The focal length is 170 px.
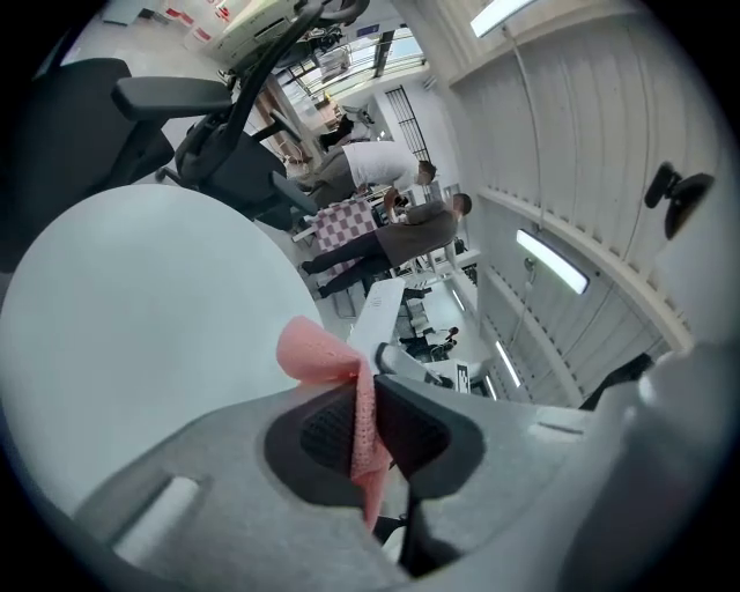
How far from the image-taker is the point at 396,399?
81 mm

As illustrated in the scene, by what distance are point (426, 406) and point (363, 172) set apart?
148.0cm

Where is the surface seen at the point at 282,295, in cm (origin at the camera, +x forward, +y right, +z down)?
(33.1, -17.6, 1.0)

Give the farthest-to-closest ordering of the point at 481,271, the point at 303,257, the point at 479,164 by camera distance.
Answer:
1. the point at 481,271
2. the point at 479,164
3. the point at 303,257

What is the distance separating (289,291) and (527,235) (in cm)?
270.6

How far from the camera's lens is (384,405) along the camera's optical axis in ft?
0.296

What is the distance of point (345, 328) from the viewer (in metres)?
2.057

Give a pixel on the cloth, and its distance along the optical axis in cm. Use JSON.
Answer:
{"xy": [365, 419], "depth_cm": 9.0}

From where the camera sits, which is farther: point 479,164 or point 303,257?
point 479,164

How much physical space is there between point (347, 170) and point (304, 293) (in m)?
1.178

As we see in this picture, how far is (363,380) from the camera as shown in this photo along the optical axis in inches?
3.81

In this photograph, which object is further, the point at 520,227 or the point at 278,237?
the point at 520,227

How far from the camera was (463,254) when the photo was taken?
3.792m

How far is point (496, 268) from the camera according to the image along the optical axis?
3448mm

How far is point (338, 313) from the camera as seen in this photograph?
6.614 ft

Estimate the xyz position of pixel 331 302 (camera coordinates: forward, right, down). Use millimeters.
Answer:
(1949, -440, 136)

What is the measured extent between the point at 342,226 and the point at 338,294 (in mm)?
951

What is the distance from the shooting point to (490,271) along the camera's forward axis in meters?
3.621
